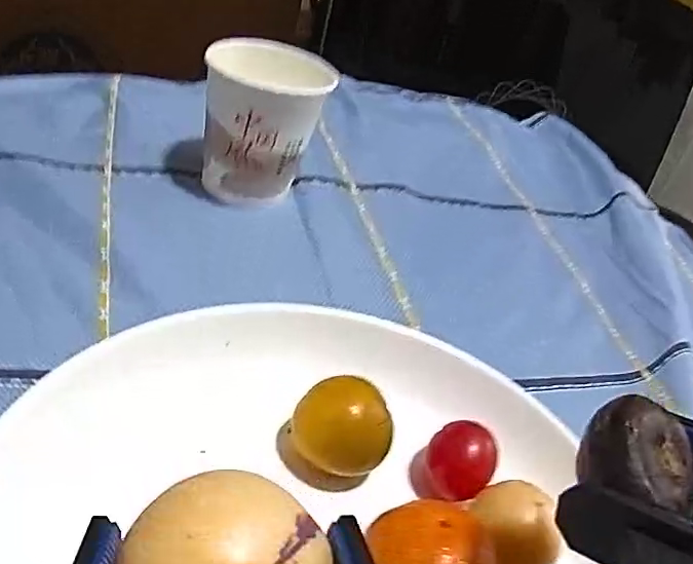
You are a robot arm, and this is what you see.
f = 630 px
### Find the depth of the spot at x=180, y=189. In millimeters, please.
Roughly 361 millimeters

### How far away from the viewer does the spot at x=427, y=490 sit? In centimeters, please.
Roughly 24.0 centimeters

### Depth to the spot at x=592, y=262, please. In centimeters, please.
Roughly 45.2 centimeters

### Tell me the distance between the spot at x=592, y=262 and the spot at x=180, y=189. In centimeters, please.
Roughly 29.9 centimeters

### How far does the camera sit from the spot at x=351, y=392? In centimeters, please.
Roughly 22.3 centimeters

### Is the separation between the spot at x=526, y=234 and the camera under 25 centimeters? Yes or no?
No

